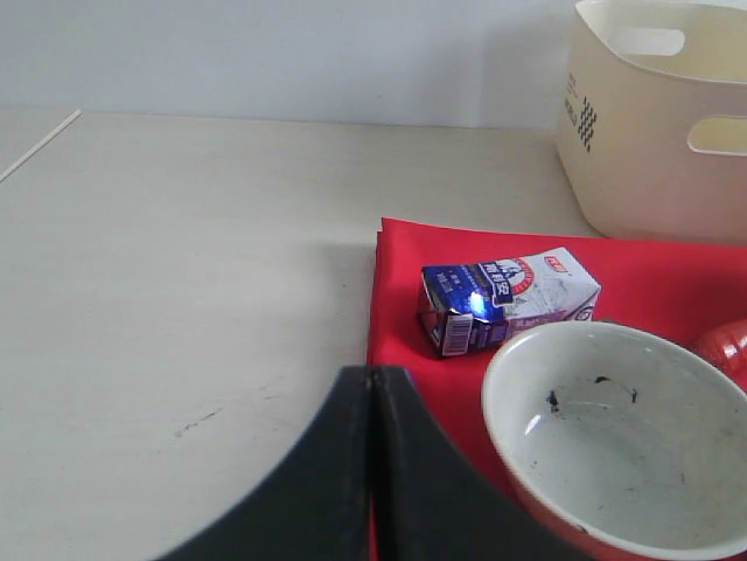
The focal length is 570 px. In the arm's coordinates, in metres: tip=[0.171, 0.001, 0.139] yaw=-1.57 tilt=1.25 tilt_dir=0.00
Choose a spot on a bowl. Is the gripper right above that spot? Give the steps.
Bowl: at (619, 434)
Going straight down, the gripper lands: below the image
Gap right in the image ≈ 0.133 m
Gap up in the image ≈ 0.108 m
Image right, in the arm's axes = (cos(yaw), sin(yaw)) = (cos(-1.57), sin(-1.57)) = (0.001, -1.000)
Image up, in the arm's axes = (-sin(yaw), cos(yaw)) = (1.000, 0.001)
Move = gap right × image right + gap up × image up = 0.133 × (0.001, -1.000) + 0.108 × (1.000, 0.001) = (0.108, -0.133) m
Target = tip + move = (0.171, 0.001) + (0.108, -0.133) = (0.279, -0.132) m
Length of the move = √(0.108² + (-0.133)²) = 0.171 m
Lined up (within 0.02 m)? 0.171 ≥ 0.02, so no
